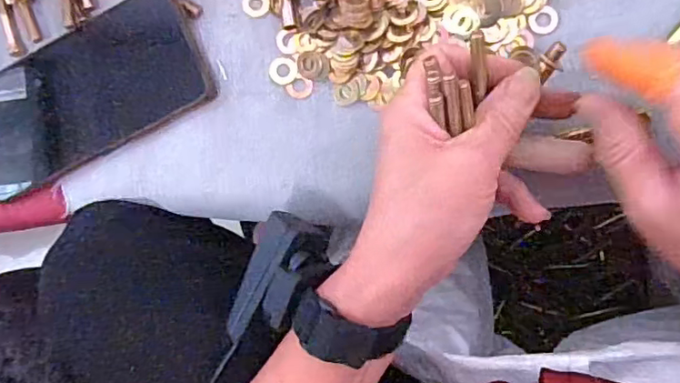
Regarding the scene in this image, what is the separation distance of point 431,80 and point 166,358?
508 mm

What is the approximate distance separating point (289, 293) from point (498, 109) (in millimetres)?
139

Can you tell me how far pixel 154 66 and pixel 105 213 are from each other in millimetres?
285

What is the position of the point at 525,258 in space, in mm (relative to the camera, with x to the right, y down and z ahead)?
(212, 77, 645)

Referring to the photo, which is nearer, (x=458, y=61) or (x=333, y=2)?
(x=458, y=61)

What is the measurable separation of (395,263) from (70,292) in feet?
1.394

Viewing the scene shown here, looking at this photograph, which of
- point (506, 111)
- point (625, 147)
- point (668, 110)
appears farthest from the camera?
point (506, 111)

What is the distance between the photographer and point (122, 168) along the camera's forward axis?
383 millimetres

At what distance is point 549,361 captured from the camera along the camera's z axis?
31.8 centimetres

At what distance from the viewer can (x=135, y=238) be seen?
2.069ft

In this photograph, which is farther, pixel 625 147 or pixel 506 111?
pixel 506 111

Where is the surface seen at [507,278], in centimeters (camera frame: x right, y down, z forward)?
(19.4, 10.1, 65.4)

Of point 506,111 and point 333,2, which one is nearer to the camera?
point 506,111

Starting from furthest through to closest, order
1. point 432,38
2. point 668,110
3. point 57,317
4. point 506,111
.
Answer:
point 57,317 → point 432,38 → point 506,111 → point 668,110

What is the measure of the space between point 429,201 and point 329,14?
0.474 ft

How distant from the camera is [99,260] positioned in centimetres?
60.3

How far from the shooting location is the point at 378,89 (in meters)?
0.346

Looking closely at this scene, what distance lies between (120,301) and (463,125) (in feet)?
1.512

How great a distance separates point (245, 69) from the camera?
1.177ft

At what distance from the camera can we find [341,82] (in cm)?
35.0

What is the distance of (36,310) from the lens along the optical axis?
561mm

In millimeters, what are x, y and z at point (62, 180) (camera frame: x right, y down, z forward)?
(-178, -7, 387)

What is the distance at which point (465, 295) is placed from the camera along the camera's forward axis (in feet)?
1.426
